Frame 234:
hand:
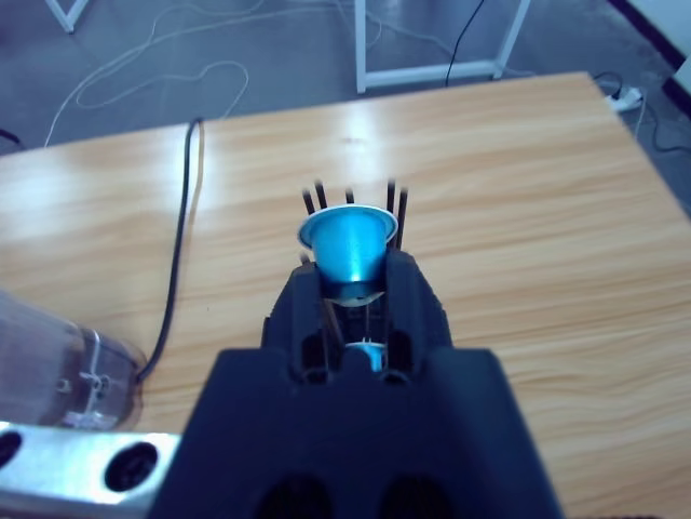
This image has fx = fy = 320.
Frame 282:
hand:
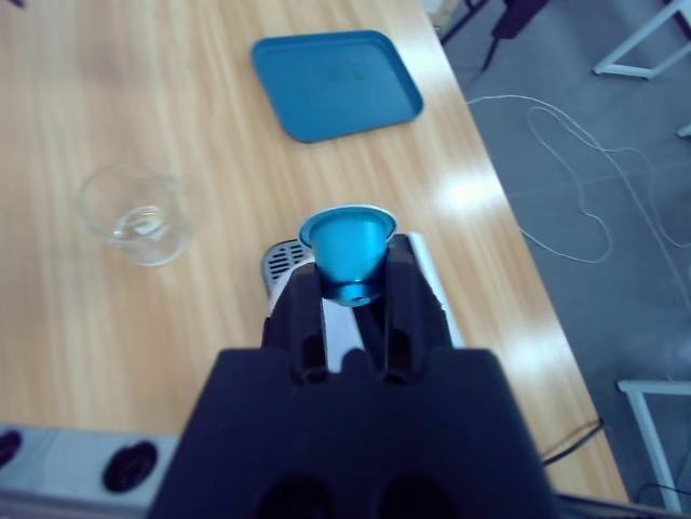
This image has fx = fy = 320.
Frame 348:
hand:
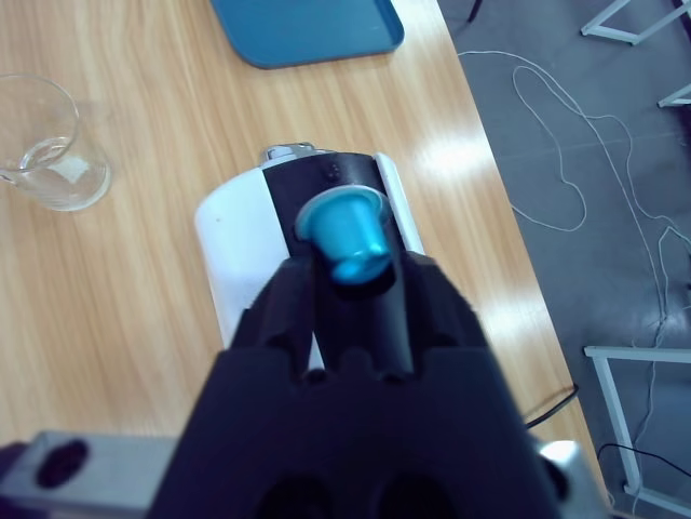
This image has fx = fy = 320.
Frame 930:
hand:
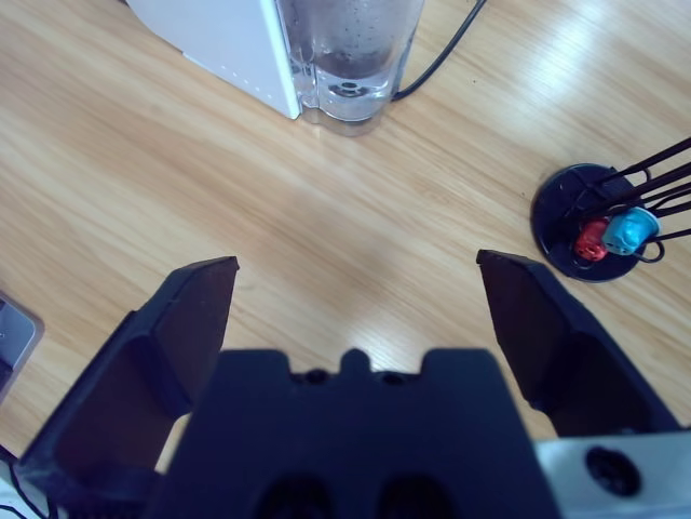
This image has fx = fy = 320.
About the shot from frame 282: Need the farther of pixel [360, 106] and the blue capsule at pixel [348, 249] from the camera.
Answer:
Pixel [360, 106].
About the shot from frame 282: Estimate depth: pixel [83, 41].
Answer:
0.38 m.
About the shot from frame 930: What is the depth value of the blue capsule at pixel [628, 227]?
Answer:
0.22 m.
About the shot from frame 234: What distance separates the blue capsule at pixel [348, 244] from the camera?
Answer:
0.10 m.
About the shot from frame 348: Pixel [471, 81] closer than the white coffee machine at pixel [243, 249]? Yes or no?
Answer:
No.
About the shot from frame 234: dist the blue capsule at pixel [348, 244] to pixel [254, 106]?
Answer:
1.86 m.
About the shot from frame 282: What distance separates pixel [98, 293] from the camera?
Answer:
0.31 m.
